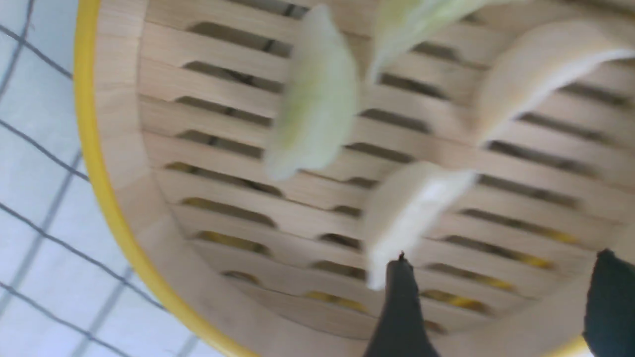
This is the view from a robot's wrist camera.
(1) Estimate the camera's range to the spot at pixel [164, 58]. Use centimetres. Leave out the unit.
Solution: 17.3
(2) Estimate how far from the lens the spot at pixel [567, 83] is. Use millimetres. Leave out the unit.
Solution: 171
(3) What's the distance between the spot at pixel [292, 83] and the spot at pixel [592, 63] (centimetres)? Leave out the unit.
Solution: 10.0
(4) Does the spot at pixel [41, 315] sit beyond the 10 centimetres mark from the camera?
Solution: yep
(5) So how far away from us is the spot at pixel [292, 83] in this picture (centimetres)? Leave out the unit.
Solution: 16.5
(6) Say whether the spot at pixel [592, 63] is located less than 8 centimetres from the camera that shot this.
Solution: nope
